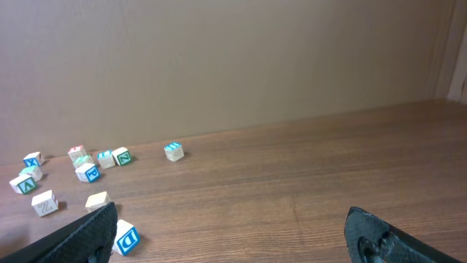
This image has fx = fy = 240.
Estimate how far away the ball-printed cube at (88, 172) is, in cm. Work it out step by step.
Real span ≈ 4.2 cm
Edges: (84, 164), (92, 181)
Apparent span = √((92 - 84)² + (181 - 164)²) = 19 px
Depth = focal length × real span / apparent span = 240 × 4.2 / 19 = 53.1 cm
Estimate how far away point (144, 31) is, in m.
0.533
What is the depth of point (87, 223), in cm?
7.6
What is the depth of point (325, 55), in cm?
56.4
